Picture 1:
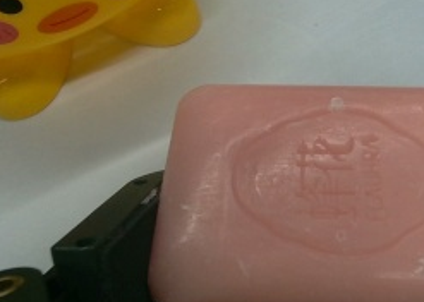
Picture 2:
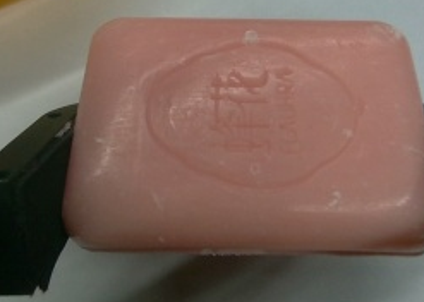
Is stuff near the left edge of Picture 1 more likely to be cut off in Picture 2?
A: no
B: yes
B: yes
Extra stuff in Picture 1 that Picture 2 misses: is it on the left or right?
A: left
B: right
A: left
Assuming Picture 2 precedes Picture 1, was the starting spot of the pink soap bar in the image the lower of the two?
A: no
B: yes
A: no
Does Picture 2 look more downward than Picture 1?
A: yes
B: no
A: yes
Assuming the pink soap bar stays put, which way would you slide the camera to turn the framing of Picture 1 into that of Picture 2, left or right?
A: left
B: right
B: right
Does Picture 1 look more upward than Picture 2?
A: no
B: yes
B: yes
